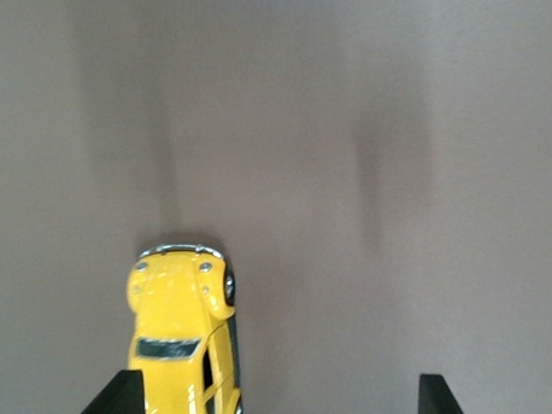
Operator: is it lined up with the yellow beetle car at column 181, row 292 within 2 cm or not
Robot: no
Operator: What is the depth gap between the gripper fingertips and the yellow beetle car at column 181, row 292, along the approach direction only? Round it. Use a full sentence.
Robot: In the pointing direction, the distance still to close between the jaws and the yellow beetle car at column 181, row 292 is 4 cm.
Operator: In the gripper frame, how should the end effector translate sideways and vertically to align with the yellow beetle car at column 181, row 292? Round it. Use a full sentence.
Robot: The alignment correction needed for the yellow beetle car at column 181, row 292 in the gripper frame is 5 cm left and 2 cm up.
